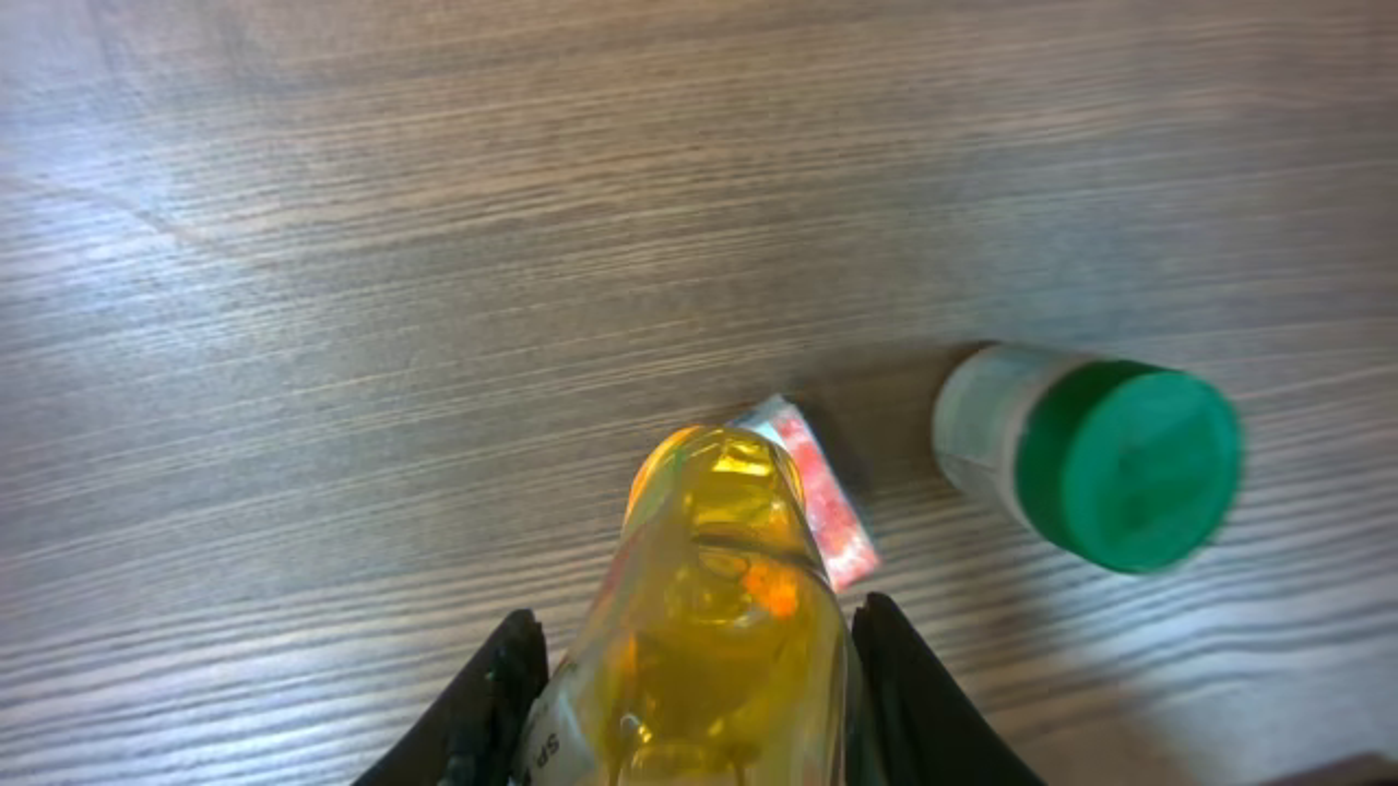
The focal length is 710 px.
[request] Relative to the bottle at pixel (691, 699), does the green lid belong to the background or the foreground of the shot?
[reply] the background
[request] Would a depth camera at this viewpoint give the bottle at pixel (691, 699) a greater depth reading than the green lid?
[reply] no
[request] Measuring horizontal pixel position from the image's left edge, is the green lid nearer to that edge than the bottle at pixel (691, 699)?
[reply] no
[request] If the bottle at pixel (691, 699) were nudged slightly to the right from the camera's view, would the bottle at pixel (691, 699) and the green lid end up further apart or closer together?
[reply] closer together
